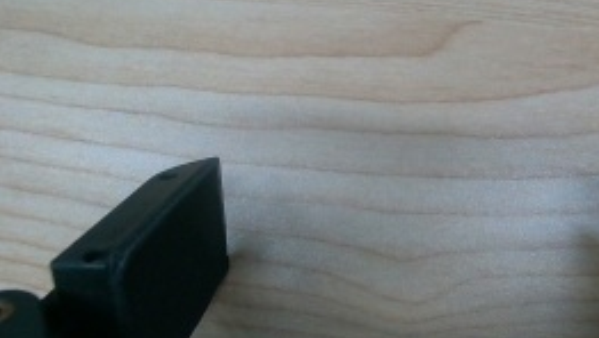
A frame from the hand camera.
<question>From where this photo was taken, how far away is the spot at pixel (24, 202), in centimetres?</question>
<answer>Roughly 12.2 cm from the viewpoint.</answer>
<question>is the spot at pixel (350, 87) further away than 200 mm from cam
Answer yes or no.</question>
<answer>No.</answer>
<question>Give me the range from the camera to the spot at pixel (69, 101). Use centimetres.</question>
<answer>13.3 cm.</answer>
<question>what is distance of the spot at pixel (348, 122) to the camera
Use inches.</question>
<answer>It's 4.7 in away.</answer>
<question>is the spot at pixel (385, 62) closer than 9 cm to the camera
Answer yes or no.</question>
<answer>No.</answer>
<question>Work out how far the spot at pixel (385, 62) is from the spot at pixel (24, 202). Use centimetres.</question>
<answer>Approximately 9.0 cm.</answer>
